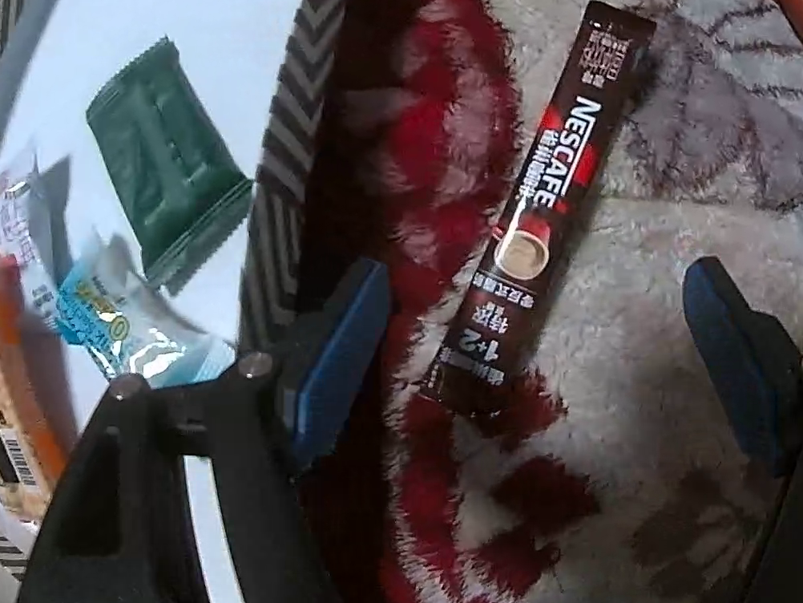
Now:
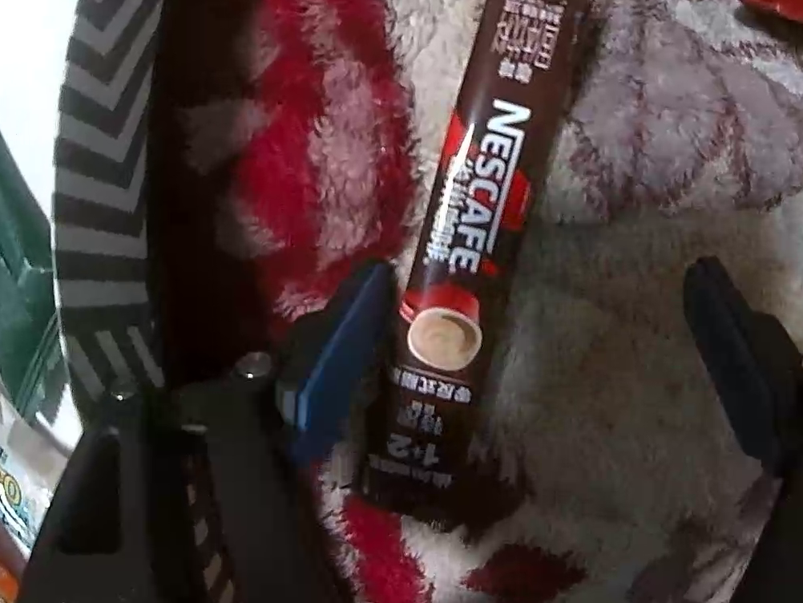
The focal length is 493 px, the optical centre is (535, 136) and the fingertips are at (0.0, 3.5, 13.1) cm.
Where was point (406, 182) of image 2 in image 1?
[510, 149]
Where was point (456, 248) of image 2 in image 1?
[539, 190]
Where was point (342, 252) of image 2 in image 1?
[454, 197]
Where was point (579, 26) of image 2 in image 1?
[640, 59]
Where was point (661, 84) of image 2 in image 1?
[699, 106]
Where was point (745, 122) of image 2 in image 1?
[761, 137]
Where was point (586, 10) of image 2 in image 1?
[646, 46]
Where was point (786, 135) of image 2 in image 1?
[796, 150]
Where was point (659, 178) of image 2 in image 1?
[691, 168]
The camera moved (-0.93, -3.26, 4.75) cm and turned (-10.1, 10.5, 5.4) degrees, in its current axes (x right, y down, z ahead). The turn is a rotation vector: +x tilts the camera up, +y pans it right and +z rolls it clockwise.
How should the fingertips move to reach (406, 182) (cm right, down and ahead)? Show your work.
Same point in image 1: (510, 149)
Lens distortion: small
Without the rotation = (510, 149) rotated by (10.1, -10.5, -5.4) degrees = (414, 67)
Disparity in y = 67 - 182 = -115 px
Pixels from centre = 67 - 136 = -69 px
Depth = (focal length × move down - pixels from centre × move ahead) / disparity = (493 × (-3.26) - (-69) × 4.75) / (-115) = (-1607.18 - (-327.75)) / (-115) = -1279.43 / (-115) = 11.1 cm
Right of the camera = (x - centre x) × depth / focal length = (406 - 535) × 11.1 / 493 = -2.9 cm
Down from the camera = (y - centre y) × depth / focal length = (182 - 136) × 11.1 / 493 = 1.0 cm
Offset = (right, down, depth) - fingertips = (-2.9, 1.0, 11.1) - (0.0, 3.5, 13.1) = (-2.9, -2.5, -2.0) cm
Between the fingers? no
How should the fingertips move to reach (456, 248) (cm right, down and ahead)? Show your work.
Same point in image 1: (539, 190)
Lens distortion: small
Without the rotation = (539, 190) rotated by (10.1, -10.5, -5.4) degrees = (449, 107)
Disparity in y = 107 - 248 = -141 px
Pixels from centre = 107 - 136 = -29 px
Depth = (focal length × move down - pixels from centre × move ahead) / disparity = (493 × (-3.26) - (-29) × 4.75) / (-141) = (-1607.18 - (-137.75)) / (-141) = -1469.43 / (-141) = 10.4 cm
Right of the camera = (x - centre x) × depth / focal length = (456 - 535) × 10.4 / 493 = -1.7 cm
Down from the camera = (y - centre y) × depth / focal length = (248 - 136) × 10.4 / 493 = 2.4 cm
Offset = (right, down, depth) - fingertips = (-1.7, 2.4, 10.4) - (0.0, 3.5, 13.1) = (-1.7, -1.1, -2.7) cm
Between the fingers? maybe
